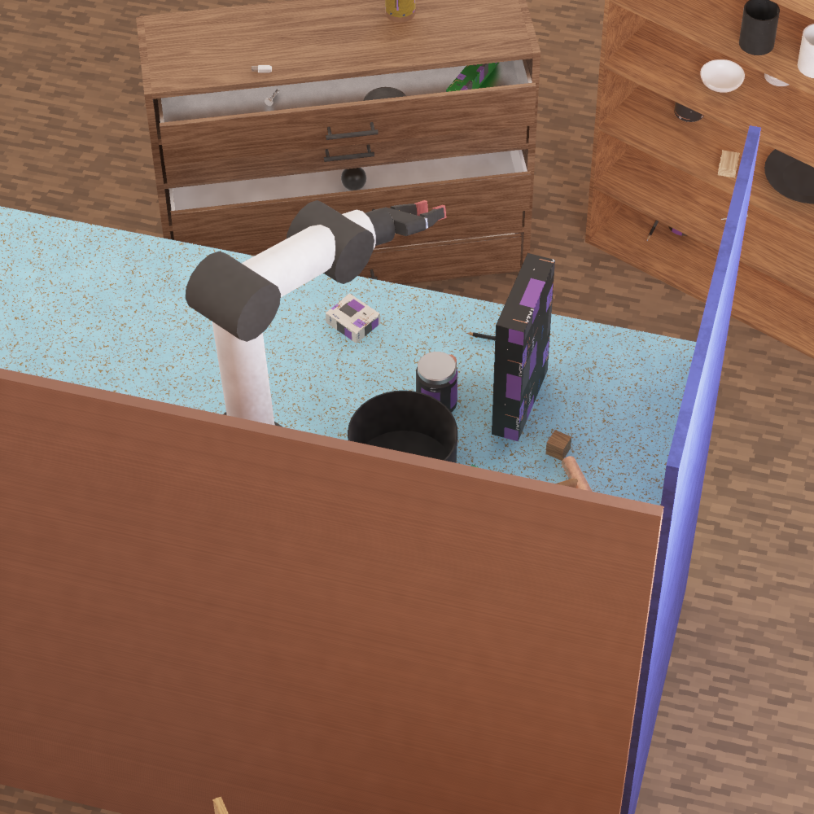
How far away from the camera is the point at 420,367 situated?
13.295ft

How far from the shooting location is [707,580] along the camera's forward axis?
489.1cm

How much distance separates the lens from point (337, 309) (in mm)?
4253

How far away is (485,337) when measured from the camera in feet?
13.902

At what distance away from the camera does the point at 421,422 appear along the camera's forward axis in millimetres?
4066

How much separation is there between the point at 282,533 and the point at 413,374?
0.695m

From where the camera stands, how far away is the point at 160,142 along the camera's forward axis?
497.2cm

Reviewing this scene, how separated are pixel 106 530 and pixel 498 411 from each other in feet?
2.547

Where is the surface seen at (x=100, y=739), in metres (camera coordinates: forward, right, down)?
(4.305, -0.604, 0.655)

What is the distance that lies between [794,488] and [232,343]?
1.894 metres

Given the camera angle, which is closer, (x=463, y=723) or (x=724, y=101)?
(x=463, y=723)

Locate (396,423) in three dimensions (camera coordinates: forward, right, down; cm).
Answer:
(407.8, -2.1, 3.1)

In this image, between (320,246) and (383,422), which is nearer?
(320,246)

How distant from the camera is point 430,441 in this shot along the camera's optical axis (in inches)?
160.54

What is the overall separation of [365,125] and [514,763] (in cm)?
162.0

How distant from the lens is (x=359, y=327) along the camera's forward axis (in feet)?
13.857

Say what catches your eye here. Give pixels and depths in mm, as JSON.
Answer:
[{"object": "box", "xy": [522, 346], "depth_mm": 3871}]
